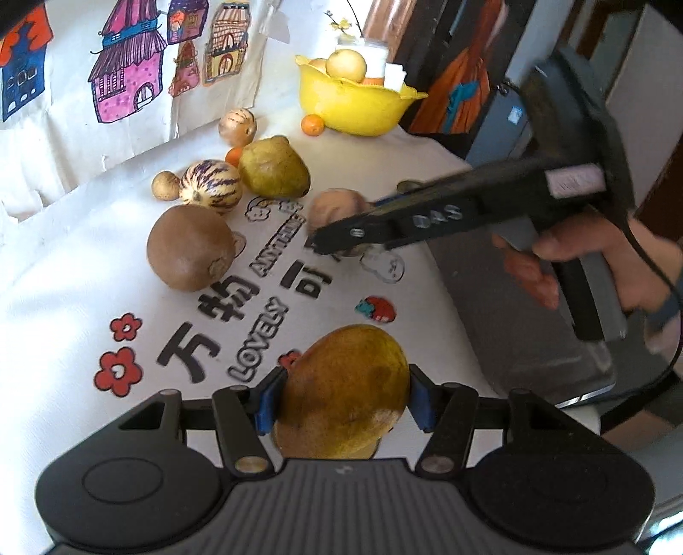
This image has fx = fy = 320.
Query: Is pixel (490, 440) nearer to the point the photo was taken from than pixel (604, 258)? Return a boolean.
Result: False
Query: Of the two, the brown kiwi at (190, 248) and pixel (108, 414), which one is farther back? Not visible? Then just say "N/A".
Result: The brown kiwi at (190, 248).
Query: is there a striped melon here
Return a boolean.
Result: True
Query: Determine the distance from pixel (110, 369) to pixel (346, 340). (Unit: centimeters) Roughly is fine.
Result: 14 cm.
